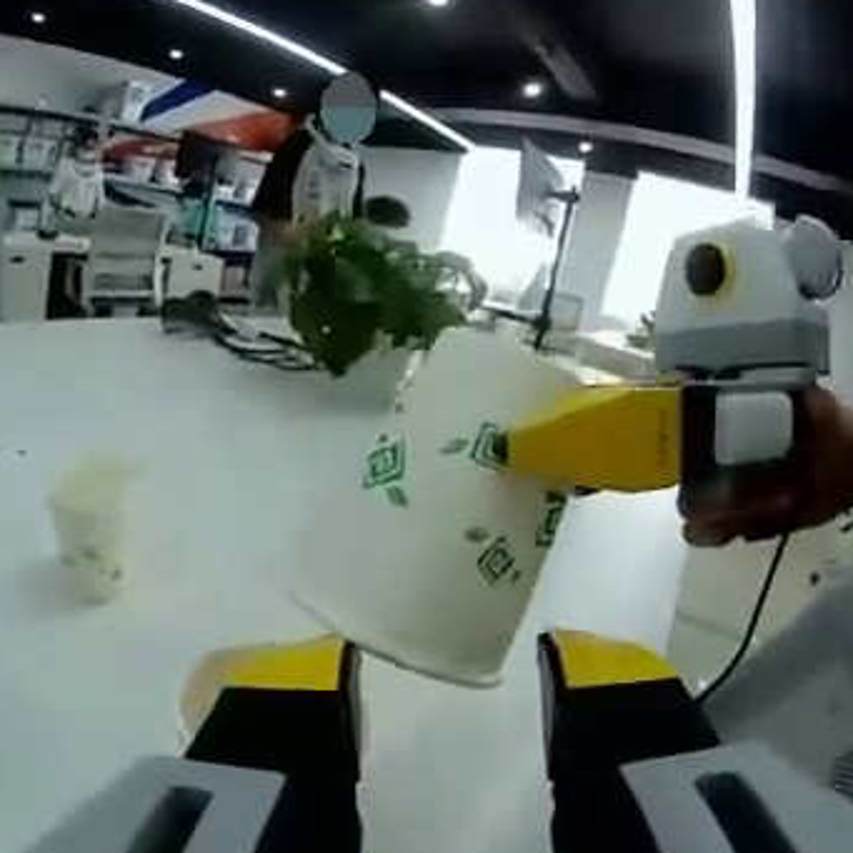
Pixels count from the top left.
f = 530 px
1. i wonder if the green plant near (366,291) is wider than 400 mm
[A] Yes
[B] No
[B] No
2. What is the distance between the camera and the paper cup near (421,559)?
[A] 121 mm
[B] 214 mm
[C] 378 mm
[A] 121 mm
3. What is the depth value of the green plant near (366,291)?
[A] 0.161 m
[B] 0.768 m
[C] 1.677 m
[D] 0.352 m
[B] 0.768 m
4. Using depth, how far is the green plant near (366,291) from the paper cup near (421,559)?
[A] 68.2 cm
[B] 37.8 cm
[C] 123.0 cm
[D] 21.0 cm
[A] 68.2 cm
